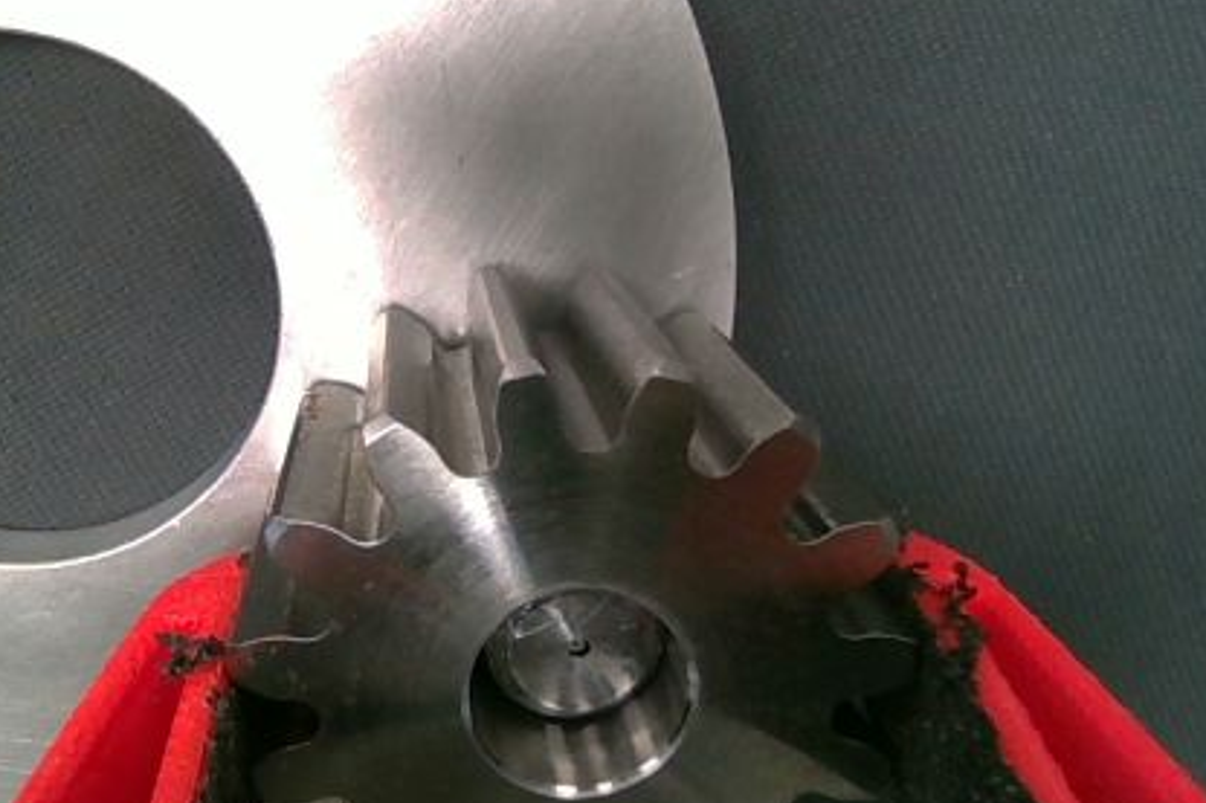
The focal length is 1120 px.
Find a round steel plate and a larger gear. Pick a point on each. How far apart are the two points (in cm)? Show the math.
Round steel plate: pixel (479, 85), depth ≈ 10.1 cm
Larger gear: pixel (572, 694), depth ≈ 8.2 cm
Gap across the image ≈ 4.8 cm
Depth gap = 10.1 - 8.2 = 1.9 cm
Distance = √(gap across the image² + depth gap²) = √(4.8² + 1.9²) = 5.2 cm
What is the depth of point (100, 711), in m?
0.073
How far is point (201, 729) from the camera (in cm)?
7.2
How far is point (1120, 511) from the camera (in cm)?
12.5
